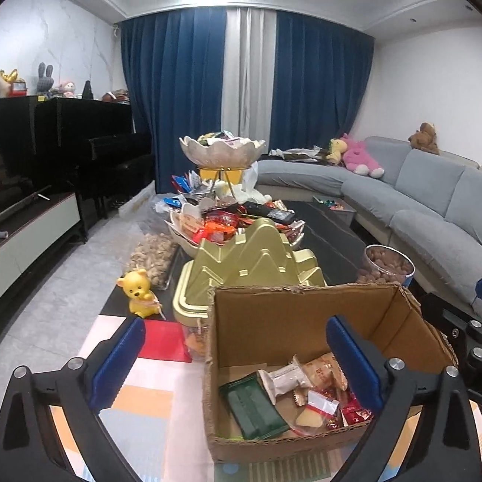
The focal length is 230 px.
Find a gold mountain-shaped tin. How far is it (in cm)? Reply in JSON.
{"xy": [257, 255], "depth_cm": 25.9}
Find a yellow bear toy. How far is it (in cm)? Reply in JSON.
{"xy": [138, 292], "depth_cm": 34.9}
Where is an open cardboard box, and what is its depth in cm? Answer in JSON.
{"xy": [305, 318], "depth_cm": 24.1}
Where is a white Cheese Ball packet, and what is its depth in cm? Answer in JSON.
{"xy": [283, 377], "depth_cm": 24.2}
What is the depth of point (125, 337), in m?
0.087
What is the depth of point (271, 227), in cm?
25.5
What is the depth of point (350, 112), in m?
2.112
